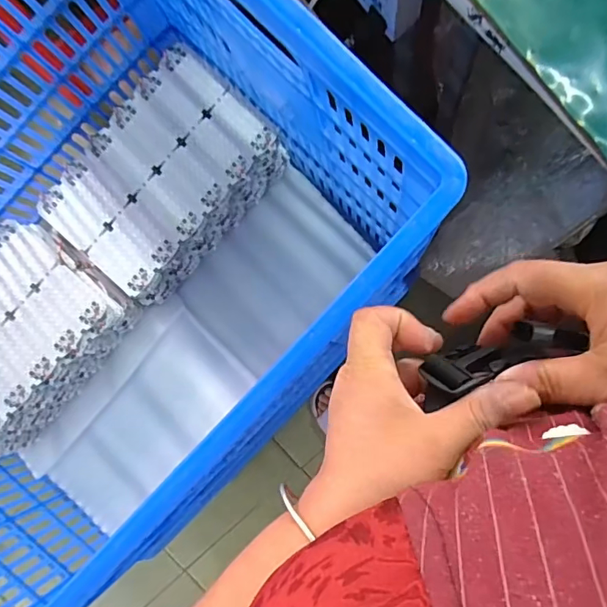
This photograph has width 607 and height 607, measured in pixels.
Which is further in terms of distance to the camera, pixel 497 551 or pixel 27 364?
pixel 27 364

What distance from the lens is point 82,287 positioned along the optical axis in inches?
28.46

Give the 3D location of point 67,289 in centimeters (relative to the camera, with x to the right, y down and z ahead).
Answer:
(-31.8, -1.0, 72.5)

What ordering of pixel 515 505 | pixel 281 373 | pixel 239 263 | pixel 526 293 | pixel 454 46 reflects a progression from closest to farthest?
pixel 515 505
pixel 526 293
pixel 281 373
pixel 454 46
pixel 239 263

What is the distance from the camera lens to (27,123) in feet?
2.208

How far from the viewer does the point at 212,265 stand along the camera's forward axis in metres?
0.797

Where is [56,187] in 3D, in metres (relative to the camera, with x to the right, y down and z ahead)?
(-0.329, -0.149, 0.743)

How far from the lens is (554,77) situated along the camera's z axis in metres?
0.457

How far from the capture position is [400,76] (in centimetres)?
76.1

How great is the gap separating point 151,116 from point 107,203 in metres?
0.132

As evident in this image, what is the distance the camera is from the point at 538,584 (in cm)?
11.8

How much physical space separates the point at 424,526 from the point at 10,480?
0.807 meters

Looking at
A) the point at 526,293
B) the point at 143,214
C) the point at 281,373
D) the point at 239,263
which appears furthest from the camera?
the point at 239,263

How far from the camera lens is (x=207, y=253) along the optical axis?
79.0 centimetres

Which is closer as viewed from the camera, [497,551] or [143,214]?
[497,551]

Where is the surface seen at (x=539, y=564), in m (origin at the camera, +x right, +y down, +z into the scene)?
(0.069, 0.076, 0.122)

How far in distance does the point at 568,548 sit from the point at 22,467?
88.2 centimetres

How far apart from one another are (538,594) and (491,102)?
0.984 metres

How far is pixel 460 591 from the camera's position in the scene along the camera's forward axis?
12.5 centimetres

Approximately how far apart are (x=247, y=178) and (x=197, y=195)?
2.88 inches

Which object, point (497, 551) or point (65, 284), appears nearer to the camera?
point (497, 551)

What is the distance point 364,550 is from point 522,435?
10.8 centimetres

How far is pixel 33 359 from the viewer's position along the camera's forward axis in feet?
2.364
